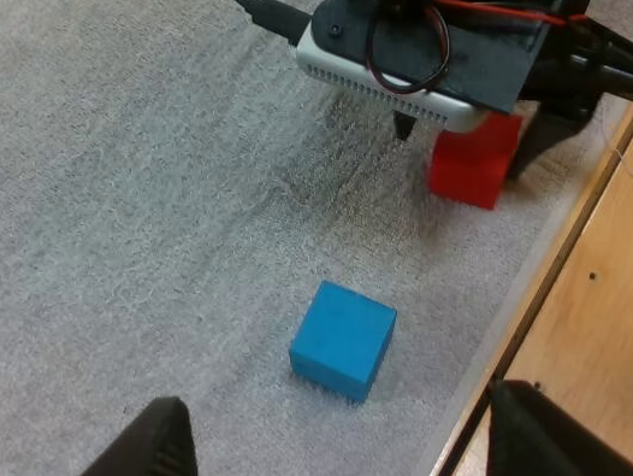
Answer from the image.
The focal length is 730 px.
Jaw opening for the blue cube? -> 0.041 m.
